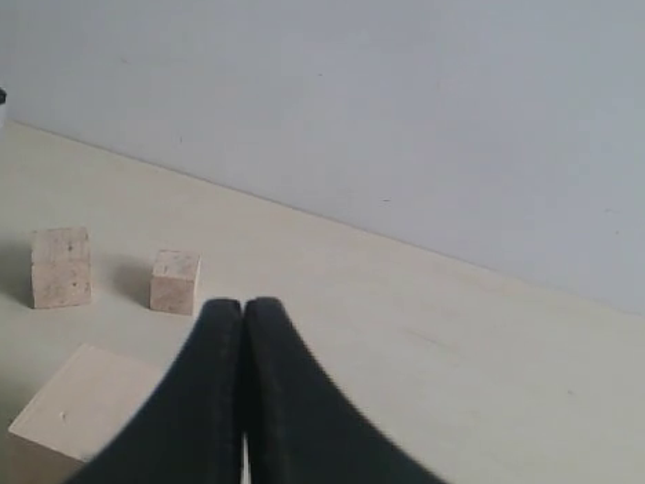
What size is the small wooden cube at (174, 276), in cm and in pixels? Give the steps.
Actual size ≈ 5.4 cm
Edges: (170, 311), (178, 251)
Size in pixels = √((178 - 170)² + (311 - 251)²) = 61 px
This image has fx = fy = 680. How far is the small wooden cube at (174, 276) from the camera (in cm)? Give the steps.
Depth = focal length × actual size / size in pixels = 680 × 5.4 / 61 = 60.2 cm
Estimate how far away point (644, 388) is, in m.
0.583
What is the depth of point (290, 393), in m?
0.084
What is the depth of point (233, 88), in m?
0.764
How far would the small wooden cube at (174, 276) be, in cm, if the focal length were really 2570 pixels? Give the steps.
Depth = focal length × actual size / size in pixels = 2570 × 5.4 / 61 = 227.5 cm
